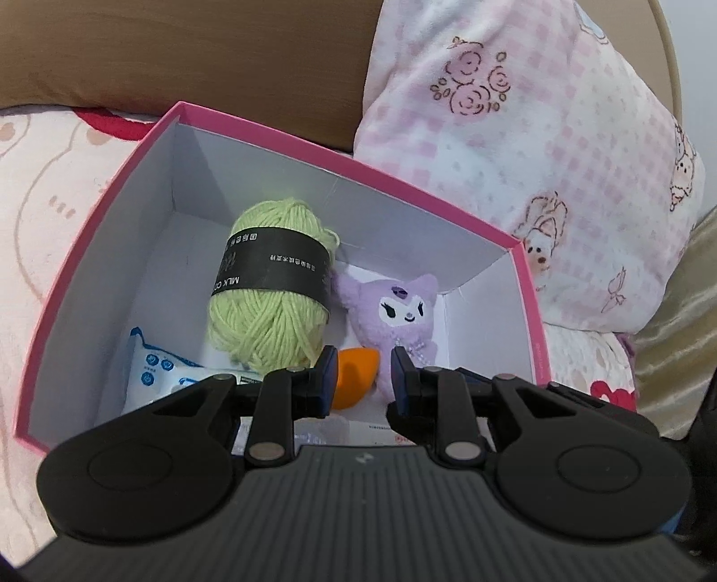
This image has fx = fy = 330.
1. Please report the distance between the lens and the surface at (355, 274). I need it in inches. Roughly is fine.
about 12 in
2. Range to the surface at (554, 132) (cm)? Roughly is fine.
about 27 cm
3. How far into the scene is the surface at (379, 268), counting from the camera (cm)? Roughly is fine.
about 31 cm
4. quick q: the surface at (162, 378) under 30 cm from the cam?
yep
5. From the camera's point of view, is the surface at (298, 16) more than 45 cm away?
nope
